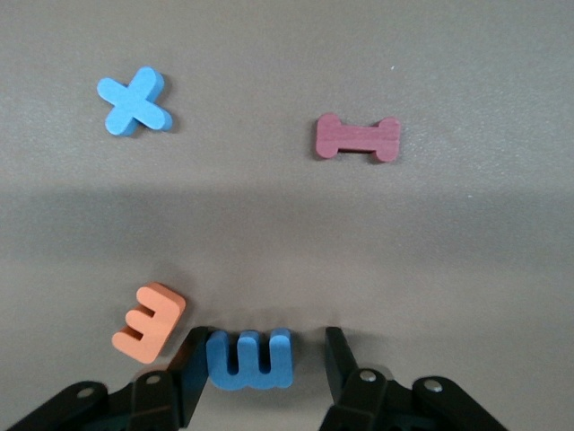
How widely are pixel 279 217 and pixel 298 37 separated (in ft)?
0.242

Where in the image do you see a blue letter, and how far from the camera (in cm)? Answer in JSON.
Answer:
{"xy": [250, 358], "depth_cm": 14.4}

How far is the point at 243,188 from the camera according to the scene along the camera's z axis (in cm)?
14.7

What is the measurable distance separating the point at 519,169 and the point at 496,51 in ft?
0.158

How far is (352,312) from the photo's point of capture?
5.95 inches

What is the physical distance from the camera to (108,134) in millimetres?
146

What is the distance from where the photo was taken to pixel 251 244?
0.149m

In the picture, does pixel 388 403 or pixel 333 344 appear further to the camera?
pixel 333 344

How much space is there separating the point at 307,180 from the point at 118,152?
81mm

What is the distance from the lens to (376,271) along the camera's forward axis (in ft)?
0.487

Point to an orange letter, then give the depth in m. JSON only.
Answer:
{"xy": [150, 321], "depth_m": 0.147}

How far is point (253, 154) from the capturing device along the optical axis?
0.476ft

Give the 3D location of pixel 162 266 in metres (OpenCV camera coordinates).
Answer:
(-0.055, 0.022, 0.152)

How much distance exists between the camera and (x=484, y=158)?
142 mm

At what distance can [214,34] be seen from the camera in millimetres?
140

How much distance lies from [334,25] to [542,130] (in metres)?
0.095

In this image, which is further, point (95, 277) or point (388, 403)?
point (95, 277)

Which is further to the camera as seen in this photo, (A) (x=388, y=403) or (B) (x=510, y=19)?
(B) (x=510, y=19)

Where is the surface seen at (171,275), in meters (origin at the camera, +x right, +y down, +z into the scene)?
(-0.052, 0.026, 0.152)
